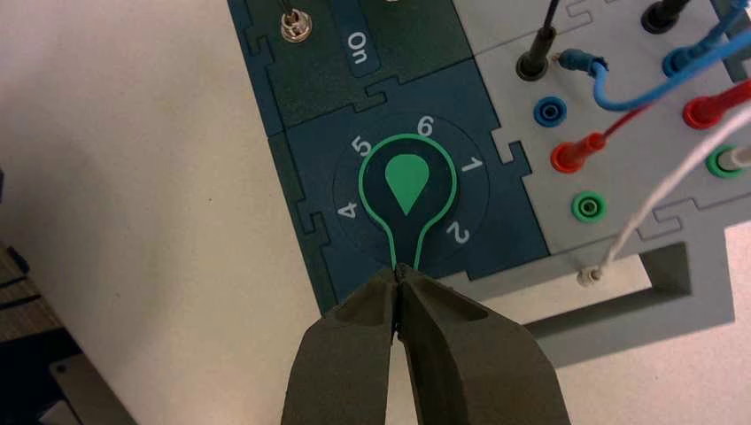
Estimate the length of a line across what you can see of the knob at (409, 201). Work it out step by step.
True size ≈ 3.9 cm
Edge pixels: (358, 172), (440, 218)
Size in the image = √((440 − 358)² + (218 − 172)²) = 94 px
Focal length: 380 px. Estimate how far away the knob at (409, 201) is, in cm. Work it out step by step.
Distance from the camera = focal length × true size ÷ size in the image = 380 × 3.9 ÷ 94 = 15.8 cm
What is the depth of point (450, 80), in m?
0.18
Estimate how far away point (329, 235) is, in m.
0.18
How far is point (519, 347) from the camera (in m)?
0.08
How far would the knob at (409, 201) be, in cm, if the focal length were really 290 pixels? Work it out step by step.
Distance from the camera = focal length × true size ÷ size in the image = 290 × 3.9 ÷ 94 = 12.0 cm
